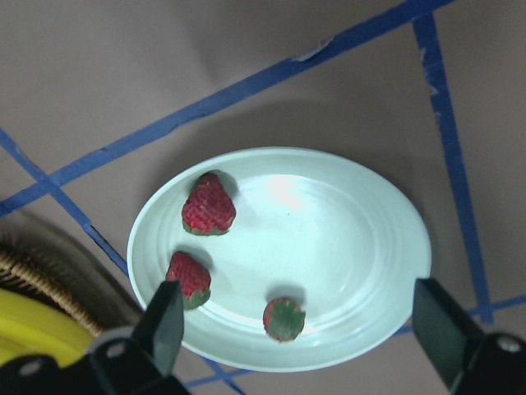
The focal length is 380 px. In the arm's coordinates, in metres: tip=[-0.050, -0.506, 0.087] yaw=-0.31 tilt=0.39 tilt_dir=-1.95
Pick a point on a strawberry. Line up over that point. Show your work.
Strawberry: pixel (185, 269)
Going straight down, the gripper lands at: (294, 184)
Gap right in the image ≈ -0.072 m
Gap up in the image ≈ -0.060 m
Image right, in the arm's axes = (cos(yaw), sin(yaw)) = (cos(-0.31), sin(-0.31)) = (0.952, -0.305)
Image up, in the arm's axes = (-sin(yaw), cos(yaw)) = (0.305, 0.952)
Move = gap right × image right + gap up × image up = -0.072 × (0.952, -0.305) + (-0.060) × (0.305, 0.952) = (-0.087, -0.035) m
Target = tip + move = (-0.050, -0.506) + (-0.087, -0.035) = (-0.137, -0.541) m
Length of the move = √((-0.087)² + (-0.035)²) = 0.094 m
Lined up before moving (within 0.02 m)? 0.094 ≥ 0.02, so no
